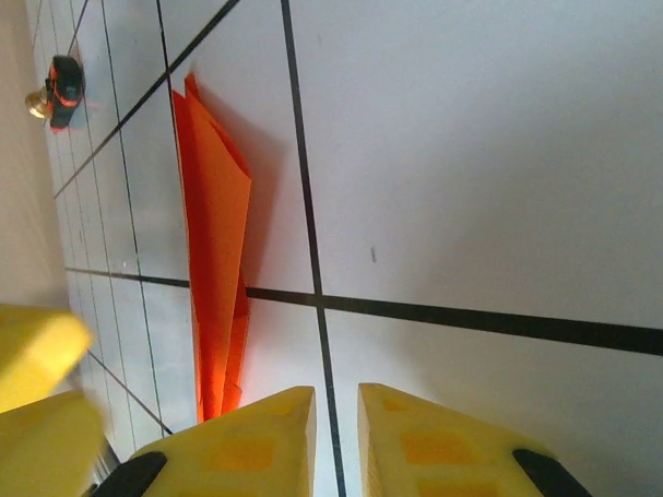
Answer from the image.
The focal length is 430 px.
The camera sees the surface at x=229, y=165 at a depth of 15.5 cm.
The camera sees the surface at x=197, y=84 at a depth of 17.4 cm.
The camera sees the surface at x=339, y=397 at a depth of 12.5 cm.
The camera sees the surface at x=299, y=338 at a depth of 13.8 cm.
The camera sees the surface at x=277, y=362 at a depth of 15.1 cm.
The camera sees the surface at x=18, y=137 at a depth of 61.9 cm.
